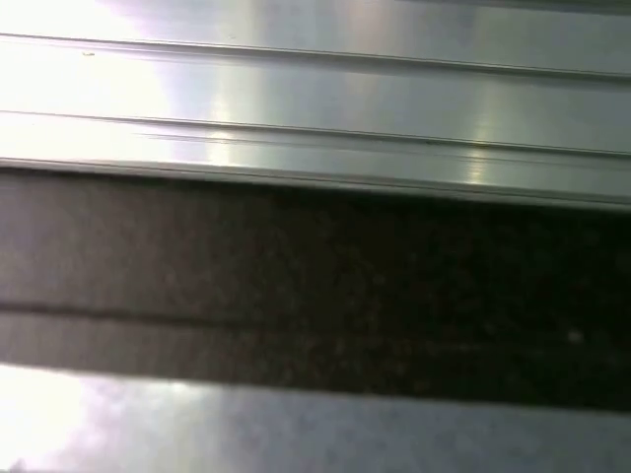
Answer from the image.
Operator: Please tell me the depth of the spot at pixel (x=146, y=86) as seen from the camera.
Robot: Roughly 20.2 cm.
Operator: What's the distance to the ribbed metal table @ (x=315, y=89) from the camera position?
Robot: Roughly 20.0 cm.
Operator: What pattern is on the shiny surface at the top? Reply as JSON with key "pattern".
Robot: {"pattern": "parallel grooves"}
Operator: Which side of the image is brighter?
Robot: The left side
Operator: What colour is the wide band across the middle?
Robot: The band is dark brown to black.
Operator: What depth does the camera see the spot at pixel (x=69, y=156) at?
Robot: Roughly 20.5 cm.
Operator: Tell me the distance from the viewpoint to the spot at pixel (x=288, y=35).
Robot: Roughly 19.8 cm.
